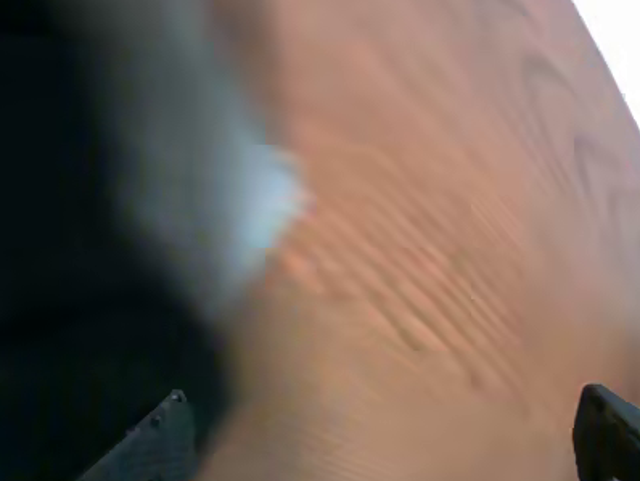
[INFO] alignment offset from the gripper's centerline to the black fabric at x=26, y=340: 135 mm left and 56 mm down
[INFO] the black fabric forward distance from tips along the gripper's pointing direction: 92 mm
